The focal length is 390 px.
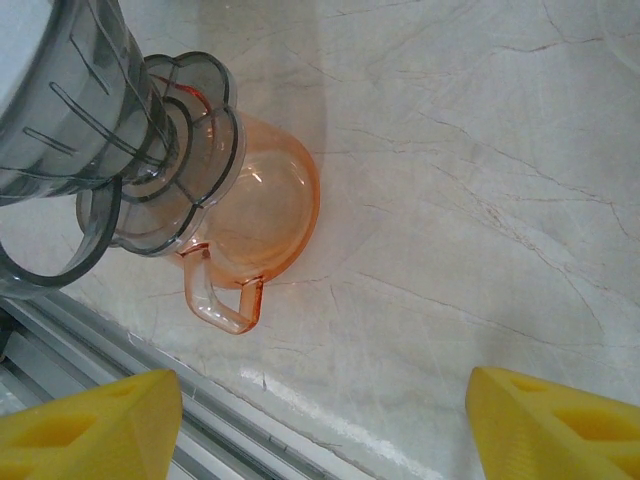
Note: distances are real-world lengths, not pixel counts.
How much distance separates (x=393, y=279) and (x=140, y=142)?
0.138 metres

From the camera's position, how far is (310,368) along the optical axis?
0.218 m

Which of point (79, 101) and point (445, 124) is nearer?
point (79, 101)

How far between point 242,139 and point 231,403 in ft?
0.522

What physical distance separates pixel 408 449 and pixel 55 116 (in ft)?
0.636

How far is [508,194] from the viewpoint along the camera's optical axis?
0.637ft

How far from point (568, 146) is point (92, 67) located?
0.654ft

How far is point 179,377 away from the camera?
253 mm

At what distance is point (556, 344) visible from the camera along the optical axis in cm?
17.2

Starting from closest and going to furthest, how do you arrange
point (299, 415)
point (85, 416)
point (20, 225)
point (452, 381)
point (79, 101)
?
point (85, 416) → point (79, 101) → point (452, 381) → point (299, 415) → point (20, 225)

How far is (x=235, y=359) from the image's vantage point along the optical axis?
23.9 cm

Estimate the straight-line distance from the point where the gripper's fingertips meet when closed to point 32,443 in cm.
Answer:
5.6

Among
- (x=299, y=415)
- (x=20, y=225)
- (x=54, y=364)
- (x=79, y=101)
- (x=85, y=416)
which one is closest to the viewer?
(x=85, y=416)

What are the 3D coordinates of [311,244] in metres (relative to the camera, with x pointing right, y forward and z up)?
(-0.002, 0.235, -0.002)

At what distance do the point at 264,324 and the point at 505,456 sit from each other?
0.570 ft

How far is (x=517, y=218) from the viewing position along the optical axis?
190mm

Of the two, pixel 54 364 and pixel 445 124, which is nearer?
pixel 445 124

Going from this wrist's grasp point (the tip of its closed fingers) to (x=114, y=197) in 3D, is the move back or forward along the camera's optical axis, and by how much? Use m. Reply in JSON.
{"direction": "forward", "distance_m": 0.041}

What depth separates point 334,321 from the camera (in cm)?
21.8

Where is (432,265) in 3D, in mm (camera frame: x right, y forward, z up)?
(60, 202, -12)

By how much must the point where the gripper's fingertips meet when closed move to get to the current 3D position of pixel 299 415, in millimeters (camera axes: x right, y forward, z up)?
(-10, 122, -60)

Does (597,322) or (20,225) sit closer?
(597,322)

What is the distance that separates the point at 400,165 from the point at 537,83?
0.079 metres

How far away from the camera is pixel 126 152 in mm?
128

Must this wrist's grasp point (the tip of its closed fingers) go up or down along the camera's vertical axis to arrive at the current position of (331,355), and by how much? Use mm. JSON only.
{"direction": "down", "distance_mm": 27}

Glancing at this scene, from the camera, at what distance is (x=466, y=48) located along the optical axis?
0.721 ft

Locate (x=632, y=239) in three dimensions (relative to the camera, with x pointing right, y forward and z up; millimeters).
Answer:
(138, 169, 1)
